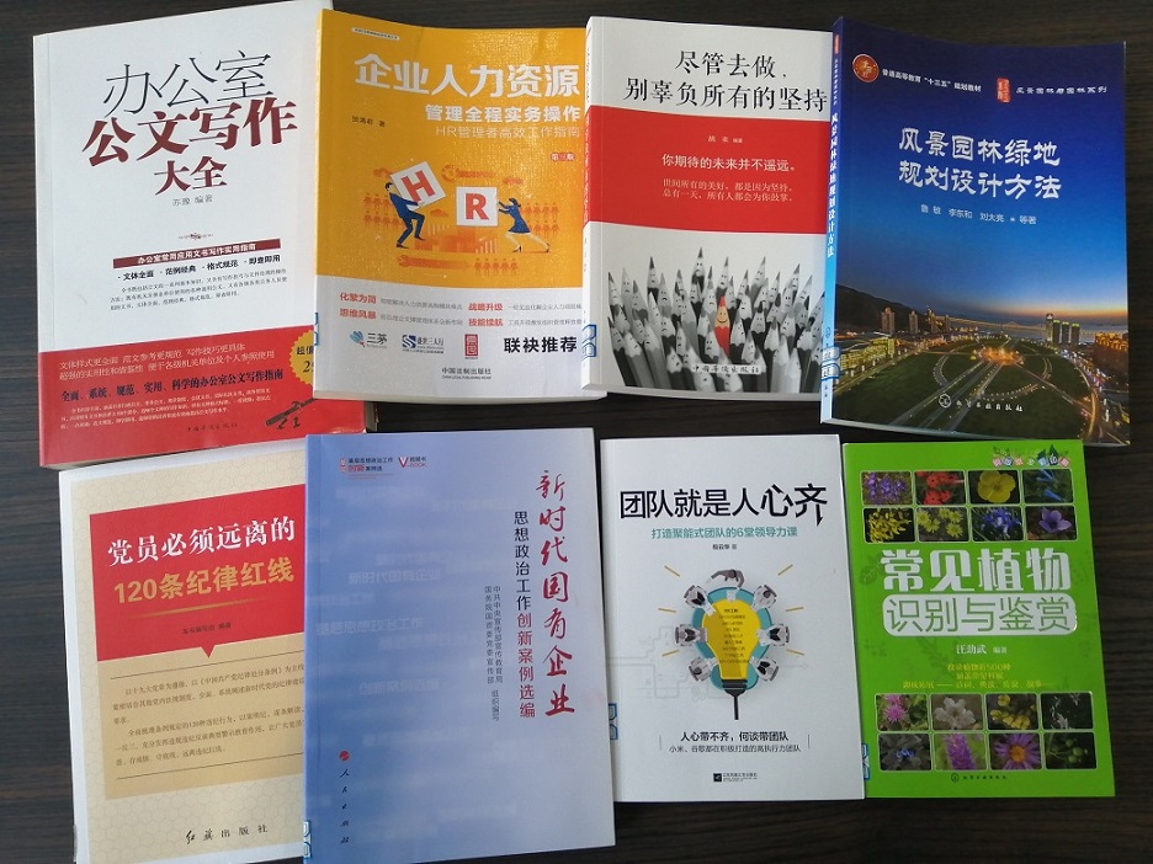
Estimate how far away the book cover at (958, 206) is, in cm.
54.9
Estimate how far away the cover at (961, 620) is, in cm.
52.5
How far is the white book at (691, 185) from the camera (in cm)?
55.1
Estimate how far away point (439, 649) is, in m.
0.498
